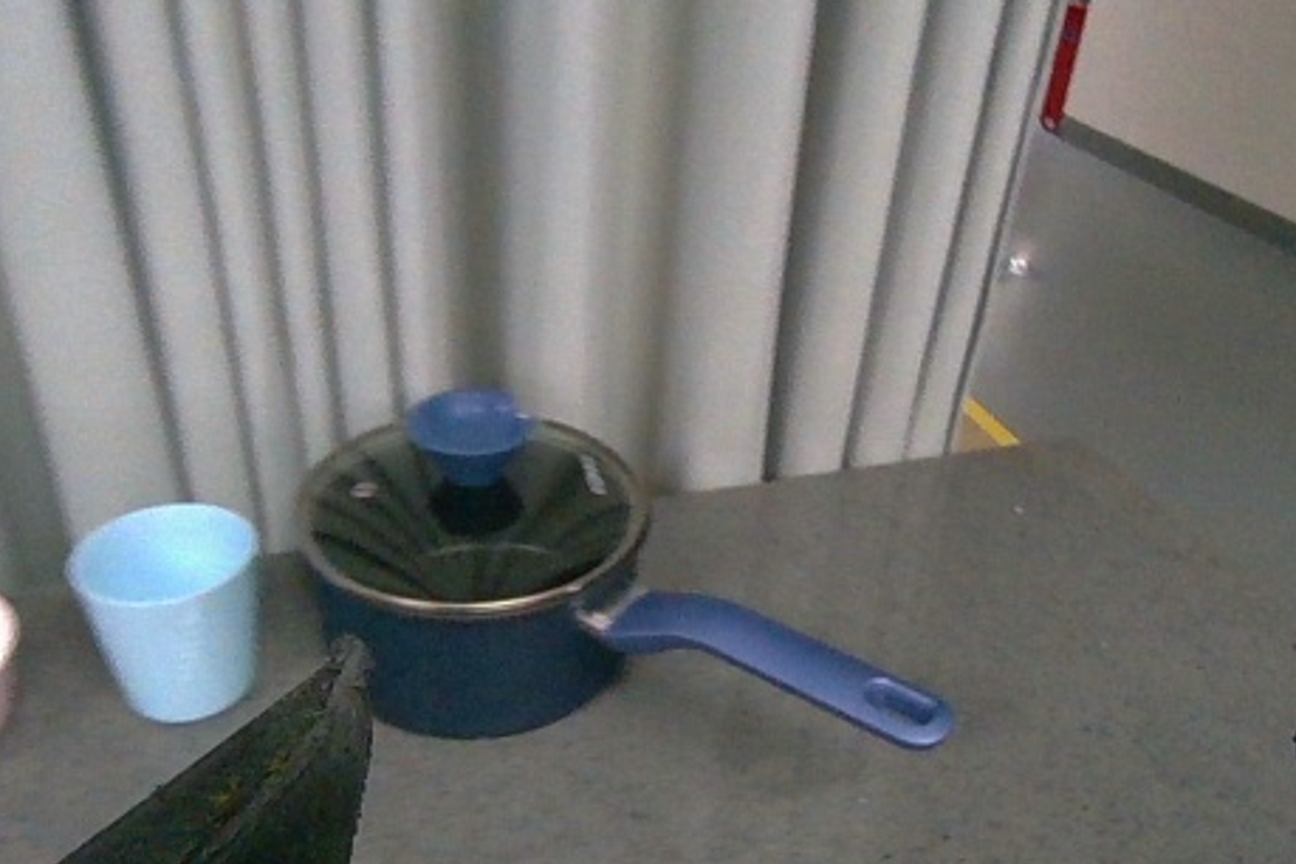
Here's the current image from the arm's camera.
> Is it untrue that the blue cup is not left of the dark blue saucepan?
Yes.
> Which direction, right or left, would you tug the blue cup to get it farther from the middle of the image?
Left.
